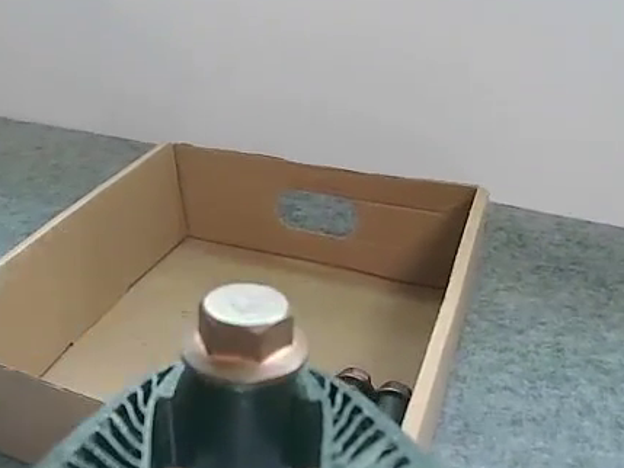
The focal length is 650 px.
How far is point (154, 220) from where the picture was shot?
356 mm

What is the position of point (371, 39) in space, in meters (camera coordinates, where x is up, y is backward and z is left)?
(0.123, -0.423, -0.038)

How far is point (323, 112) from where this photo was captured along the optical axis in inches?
18.20

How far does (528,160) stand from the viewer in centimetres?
42.1

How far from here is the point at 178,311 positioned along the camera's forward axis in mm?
348

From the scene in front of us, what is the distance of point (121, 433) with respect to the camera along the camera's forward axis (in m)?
0.099

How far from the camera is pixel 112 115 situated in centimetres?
54.1

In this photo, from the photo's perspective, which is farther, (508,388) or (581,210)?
(581,210)

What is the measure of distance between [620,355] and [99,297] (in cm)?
25.6

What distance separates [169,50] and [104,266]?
224 millimetres

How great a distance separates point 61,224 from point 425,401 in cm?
17.4

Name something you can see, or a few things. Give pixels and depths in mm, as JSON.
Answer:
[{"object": "dark cylindrical sleeve", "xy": [233, 452], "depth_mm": 105}, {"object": "copper hex-headed bolt", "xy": [245, 324], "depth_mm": 99}]

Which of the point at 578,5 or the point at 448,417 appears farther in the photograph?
the point at 578,5

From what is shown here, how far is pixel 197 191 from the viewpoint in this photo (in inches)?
14.95

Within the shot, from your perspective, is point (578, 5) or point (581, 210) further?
point (581, 210)

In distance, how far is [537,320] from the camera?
0.342 meters

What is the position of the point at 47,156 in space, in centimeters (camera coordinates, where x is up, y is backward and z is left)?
(6.3, -53.7, 21.4)
